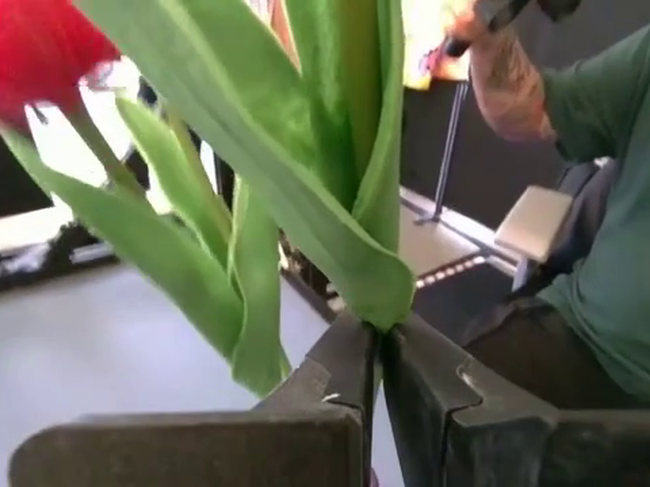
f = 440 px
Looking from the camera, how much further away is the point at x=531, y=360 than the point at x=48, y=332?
Around 21.9cm deeper.
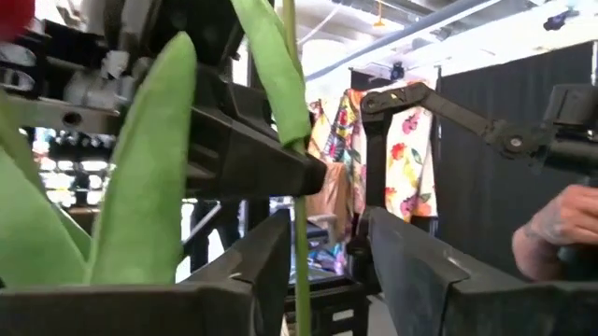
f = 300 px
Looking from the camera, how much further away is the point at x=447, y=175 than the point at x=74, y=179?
Around 56.7cm deeper.
